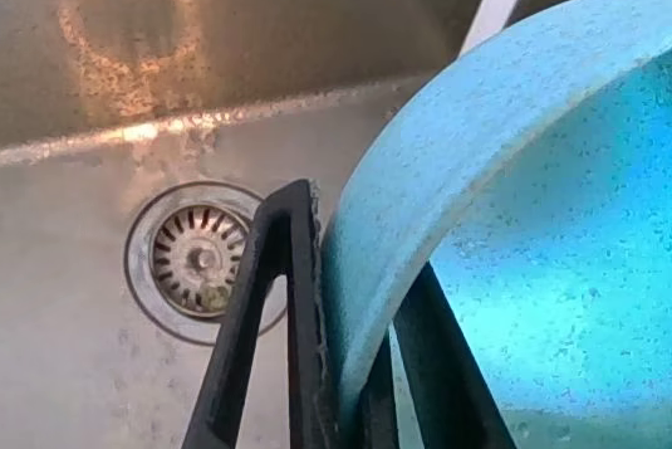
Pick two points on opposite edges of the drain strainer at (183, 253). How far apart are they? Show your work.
Actual size ≈ 9.5 cm
Edges: (161, 326), (205, 183)
Size in pixels = √((205 − 161)² + (326 − 183)²) = 150 px
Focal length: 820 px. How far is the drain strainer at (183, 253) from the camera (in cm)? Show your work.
Distance from the camera = focal length × actual size ÷ size in pixels = 820 × 9.5 ÷ 150 = 51.9 cm
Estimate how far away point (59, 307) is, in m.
0.48
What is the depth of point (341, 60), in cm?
51.2
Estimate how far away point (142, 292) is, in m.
0.50
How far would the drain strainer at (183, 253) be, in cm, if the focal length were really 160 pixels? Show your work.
Distance from the camera = focal length × actual size ÷ size in pixels = 160 × 9.5 ÷ 150 = 10.1 cm
